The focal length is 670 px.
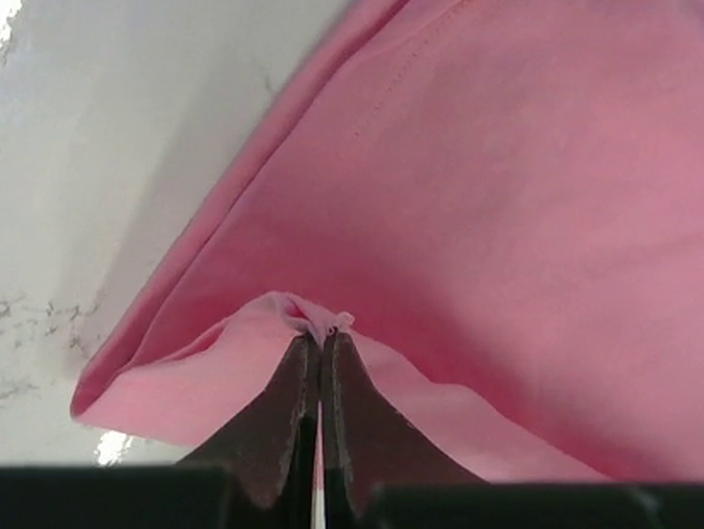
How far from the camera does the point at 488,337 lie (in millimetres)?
253

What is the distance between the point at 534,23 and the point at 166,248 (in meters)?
0.124

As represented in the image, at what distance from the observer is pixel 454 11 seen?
179 millimetres

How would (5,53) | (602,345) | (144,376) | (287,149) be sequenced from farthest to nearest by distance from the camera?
(602,345) → (144,376) → (287,149) → (5,53)

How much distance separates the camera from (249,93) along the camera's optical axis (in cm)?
17.8

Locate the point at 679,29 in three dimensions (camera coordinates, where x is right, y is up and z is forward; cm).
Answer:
(9.4, 6.8, 19.5)

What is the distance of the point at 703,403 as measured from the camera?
309 mm

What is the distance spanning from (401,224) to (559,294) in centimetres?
7.3

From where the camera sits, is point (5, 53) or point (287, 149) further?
point (287, 149)

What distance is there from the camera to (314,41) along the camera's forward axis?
0.175m

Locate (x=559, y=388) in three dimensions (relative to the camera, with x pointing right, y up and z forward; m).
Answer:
(0.086, -0.051, 0.280)

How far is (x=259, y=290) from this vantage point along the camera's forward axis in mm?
216

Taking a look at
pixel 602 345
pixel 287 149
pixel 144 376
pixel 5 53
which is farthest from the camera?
pixel 602 345

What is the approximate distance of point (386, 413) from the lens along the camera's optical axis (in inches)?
3.83

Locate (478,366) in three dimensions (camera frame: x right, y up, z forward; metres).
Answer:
(0.049, -0.039, 0.261)

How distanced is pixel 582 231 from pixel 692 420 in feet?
0.464

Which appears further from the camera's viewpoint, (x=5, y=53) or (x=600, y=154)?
(x=600, y=154)

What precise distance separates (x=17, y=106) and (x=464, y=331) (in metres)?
0.164

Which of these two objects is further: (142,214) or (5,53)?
(142,214)

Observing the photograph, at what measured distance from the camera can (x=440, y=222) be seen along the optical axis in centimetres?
21.9

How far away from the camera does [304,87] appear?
0.595 ft

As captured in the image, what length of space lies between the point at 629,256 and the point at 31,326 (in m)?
0.206

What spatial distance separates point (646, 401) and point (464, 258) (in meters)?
0.132
